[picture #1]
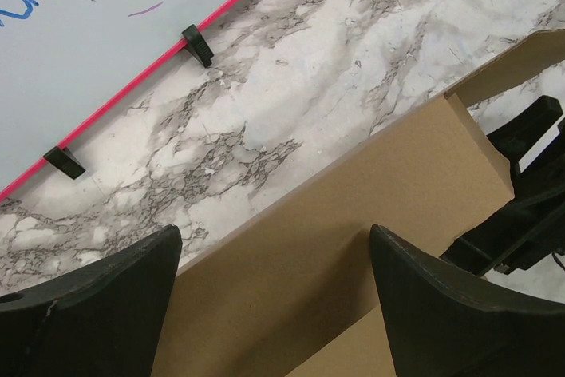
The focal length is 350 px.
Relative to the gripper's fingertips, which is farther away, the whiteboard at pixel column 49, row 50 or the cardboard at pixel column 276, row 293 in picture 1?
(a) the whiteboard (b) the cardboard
(a) the whiteboard
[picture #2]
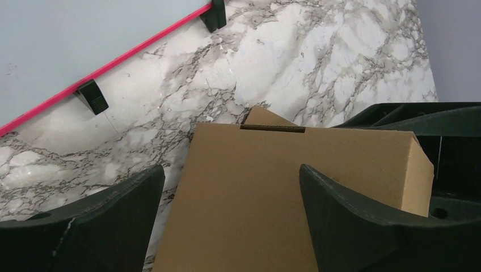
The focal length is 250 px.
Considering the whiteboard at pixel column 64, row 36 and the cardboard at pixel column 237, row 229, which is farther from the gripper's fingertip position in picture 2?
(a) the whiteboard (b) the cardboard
(a) the whiteboard
